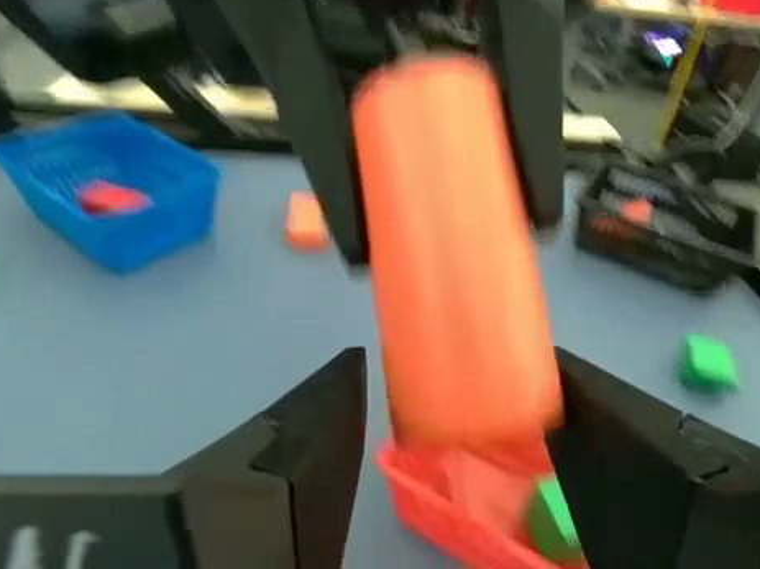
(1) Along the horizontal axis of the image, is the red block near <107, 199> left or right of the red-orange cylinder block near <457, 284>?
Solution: left
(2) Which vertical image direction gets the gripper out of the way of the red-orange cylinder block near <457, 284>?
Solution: down
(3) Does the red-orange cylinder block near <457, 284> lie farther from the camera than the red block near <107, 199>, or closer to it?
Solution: closer
